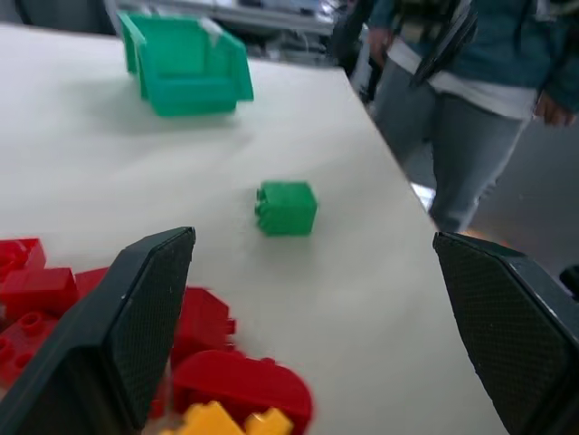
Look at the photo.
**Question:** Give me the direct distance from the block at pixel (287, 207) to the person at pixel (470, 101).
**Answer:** About 739 mm, straight-line.

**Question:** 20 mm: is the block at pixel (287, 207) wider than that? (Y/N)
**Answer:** Y

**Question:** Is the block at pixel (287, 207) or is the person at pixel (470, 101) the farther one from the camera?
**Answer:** Looks like the person.

